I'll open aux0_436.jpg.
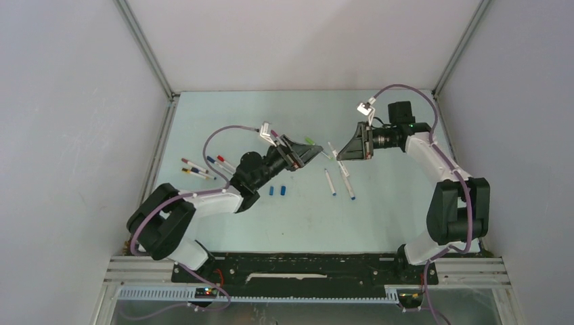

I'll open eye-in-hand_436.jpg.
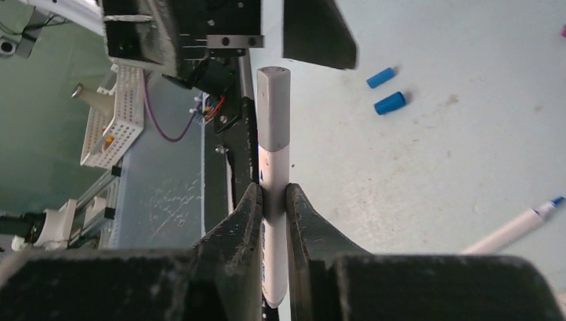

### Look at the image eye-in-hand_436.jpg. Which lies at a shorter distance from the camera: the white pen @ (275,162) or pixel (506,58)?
The white pen @ (275,162)

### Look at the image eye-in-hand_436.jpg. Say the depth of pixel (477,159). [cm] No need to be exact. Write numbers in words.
Thirty centimetres

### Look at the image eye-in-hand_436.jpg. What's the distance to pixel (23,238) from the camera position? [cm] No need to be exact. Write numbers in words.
Ninety-eight centimetres

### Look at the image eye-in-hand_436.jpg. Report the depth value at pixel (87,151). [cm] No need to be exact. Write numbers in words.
Ninety-five centimetres

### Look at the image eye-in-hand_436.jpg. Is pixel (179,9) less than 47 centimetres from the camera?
Yes

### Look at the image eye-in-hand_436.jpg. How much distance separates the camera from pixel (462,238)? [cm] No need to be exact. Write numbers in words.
Twenty-nine centimetres

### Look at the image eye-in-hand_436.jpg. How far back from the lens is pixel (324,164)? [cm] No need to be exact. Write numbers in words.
Forty-two centimetres

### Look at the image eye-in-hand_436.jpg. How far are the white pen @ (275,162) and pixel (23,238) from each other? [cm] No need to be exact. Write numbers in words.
One hundred seventeen centimetres

